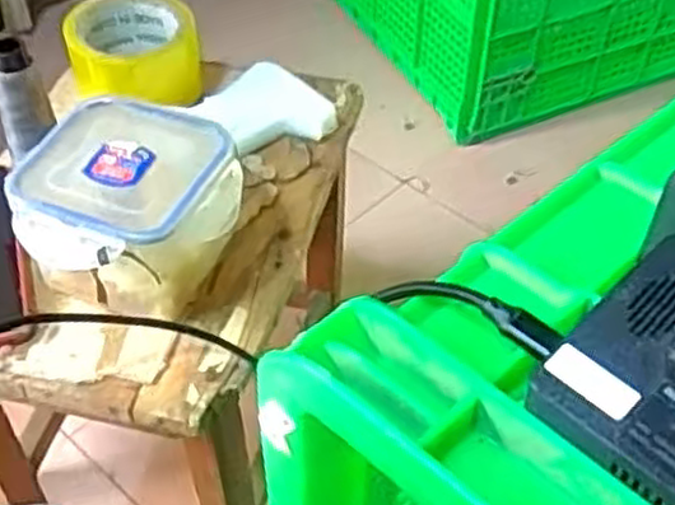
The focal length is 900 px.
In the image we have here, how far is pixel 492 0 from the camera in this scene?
121.4 centimetres

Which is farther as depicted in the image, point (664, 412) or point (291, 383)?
point (291, 383)

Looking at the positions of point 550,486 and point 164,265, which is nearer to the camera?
point 550,486

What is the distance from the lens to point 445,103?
1.392 meters

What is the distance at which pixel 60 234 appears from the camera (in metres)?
0.506

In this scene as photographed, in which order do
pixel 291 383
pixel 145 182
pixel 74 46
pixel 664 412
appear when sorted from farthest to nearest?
pixel 74 46, pixel 145 182, pixel 291 383, pixel 664 412

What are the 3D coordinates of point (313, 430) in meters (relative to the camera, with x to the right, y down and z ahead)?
(-0.008, 0.062, 0.309)

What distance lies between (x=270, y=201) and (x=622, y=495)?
429 millimetres

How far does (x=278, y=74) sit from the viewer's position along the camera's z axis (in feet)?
2.334

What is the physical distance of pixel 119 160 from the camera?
54.1cm

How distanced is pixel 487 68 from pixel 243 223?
0.745 m

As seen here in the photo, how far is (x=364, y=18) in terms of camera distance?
1576 millimetres

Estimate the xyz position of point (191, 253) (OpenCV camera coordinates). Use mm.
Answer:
(-91, 1, 558)

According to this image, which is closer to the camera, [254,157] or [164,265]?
[164,265]

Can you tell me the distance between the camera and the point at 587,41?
1.336m

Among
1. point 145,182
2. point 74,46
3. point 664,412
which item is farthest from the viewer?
point 74,46

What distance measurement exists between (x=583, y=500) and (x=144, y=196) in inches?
13.34

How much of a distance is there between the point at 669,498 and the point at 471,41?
3.632ft

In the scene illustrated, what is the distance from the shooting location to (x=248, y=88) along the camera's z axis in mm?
699

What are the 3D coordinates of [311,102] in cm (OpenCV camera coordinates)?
(-2.0, -11.4, 69.3)

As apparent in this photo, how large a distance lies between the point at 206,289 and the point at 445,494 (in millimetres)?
366

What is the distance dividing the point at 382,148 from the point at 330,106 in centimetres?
76.8

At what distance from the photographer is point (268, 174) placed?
66.6 cm
